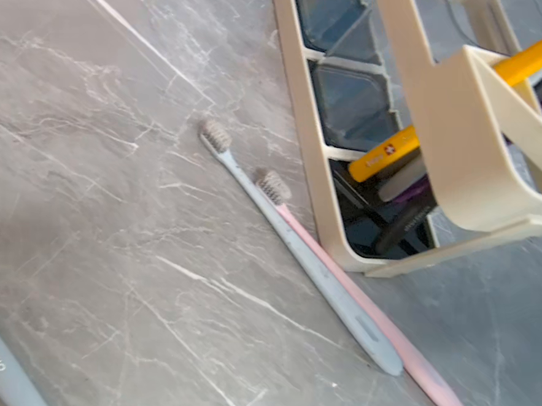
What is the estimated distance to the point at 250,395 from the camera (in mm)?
228

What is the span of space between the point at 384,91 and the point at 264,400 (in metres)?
0.234

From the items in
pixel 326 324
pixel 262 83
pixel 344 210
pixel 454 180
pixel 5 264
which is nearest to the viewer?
pixel 5 264

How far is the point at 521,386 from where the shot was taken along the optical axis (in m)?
0.345

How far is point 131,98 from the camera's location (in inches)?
9.92

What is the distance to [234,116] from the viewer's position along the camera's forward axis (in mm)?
294

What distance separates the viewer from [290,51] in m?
0.338

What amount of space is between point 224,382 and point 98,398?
2.70 inches

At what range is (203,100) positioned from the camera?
0.283m

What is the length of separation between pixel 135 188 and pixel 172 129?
0.049 meters

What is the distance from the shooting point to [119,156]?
0.765 ft

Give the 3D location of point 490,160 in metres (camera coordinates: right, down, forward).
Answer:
(0.091, -0.017, 0.221)

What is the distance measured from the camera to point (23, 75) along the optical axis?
0.215m

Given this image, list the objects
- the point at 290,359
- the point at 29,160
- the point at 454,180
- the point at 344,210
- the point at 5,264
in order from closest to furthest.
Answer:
the point at 5,264, the point at 29,160, the point at 454,180, the point at 290,359, the point at 344,210

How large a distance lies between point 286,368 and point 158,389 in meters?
0.078

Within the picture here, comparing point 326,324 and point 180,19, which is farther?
point 180,19

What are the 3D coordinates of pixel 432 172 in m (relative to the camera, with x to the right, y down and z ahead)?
(0.073, -0.014, 0.235)

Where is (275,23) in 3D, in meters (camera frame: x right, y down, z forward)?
(0.000, -0.136, 0.353)

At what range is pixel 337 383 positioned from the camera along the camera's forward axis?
0.261 metres

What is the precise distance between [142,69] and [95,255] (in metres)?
0.126

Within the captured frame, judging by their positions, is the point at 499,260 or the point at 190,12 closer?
the point at 190,12

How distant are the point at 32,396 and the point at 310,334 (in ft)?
0.532

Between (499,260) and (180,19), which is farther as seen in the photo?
(499,260)
